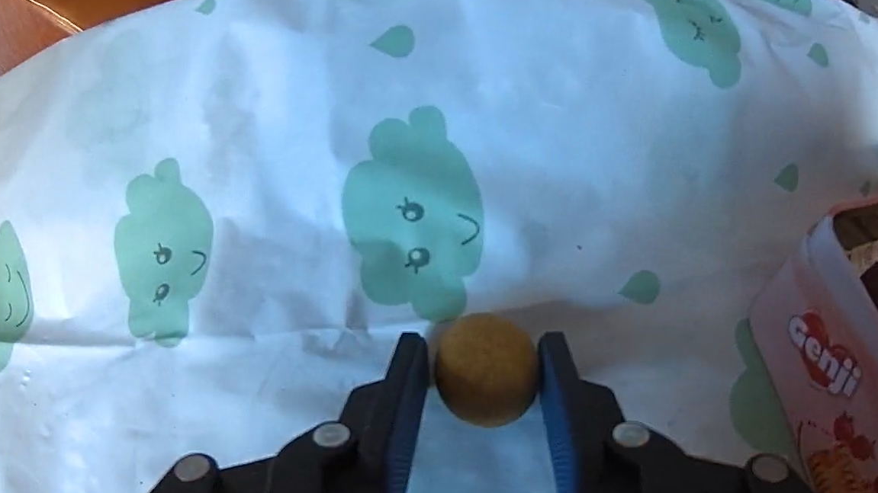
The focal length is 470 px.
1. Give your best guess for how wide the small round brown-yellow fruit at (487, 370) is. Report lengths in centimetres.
2.4
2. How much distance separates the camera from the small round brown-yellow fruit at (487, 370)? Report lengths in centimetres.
10.4
